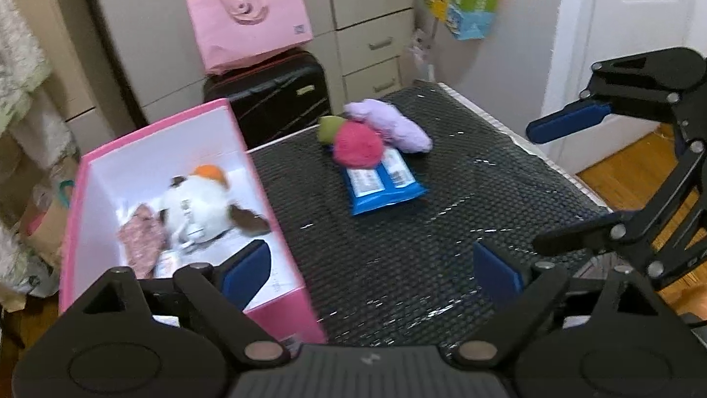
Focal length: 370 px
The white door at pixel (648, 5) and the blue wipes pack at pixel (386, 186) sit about 1.142 metres from each other.
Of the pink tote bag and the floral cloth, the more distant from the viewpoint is the pink tote bag.
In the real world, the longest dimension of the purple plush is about 0.107 metres.
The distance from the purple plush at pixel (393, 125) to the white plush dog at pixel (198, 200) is 0.239 metres.
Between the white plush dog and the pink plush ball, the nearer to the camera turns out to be the white plush dog.
